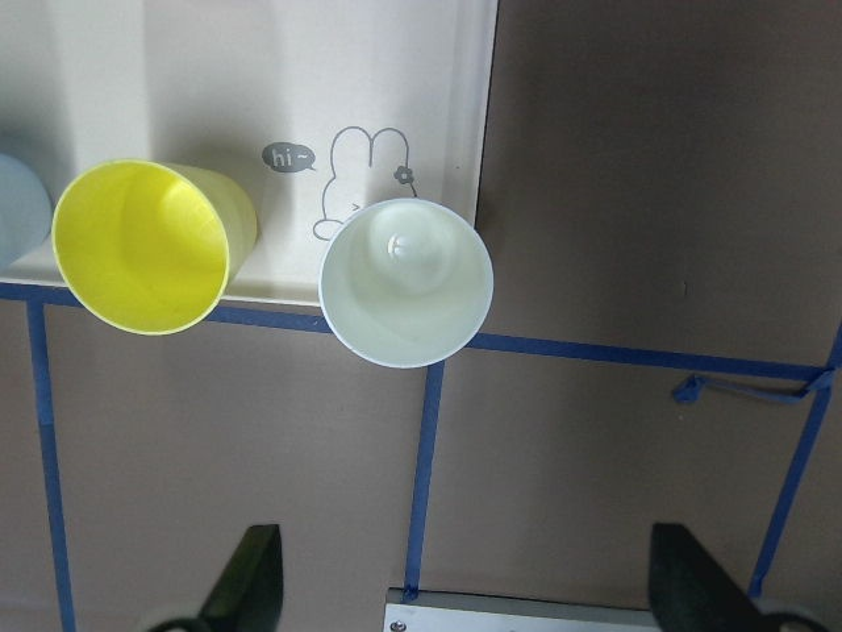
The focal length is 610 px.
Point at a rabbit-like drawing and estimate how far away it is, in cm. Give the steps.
Position in the image: (370, 163)
Edges: (326, 183), (413, 183)
Size in the image = 413 - 326 = 87 px
Real size ≈ 4.8 cm
Depth = focal length * real size / size in the image = 610 * 4.8 / 87 = 33.7 cm
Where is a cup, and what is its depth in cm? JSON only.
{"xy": [153, 237], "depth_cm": 32.1}
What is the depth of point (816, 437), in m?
0.386
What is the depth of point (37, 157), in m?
0.332
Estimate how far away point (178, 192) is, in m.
0.329
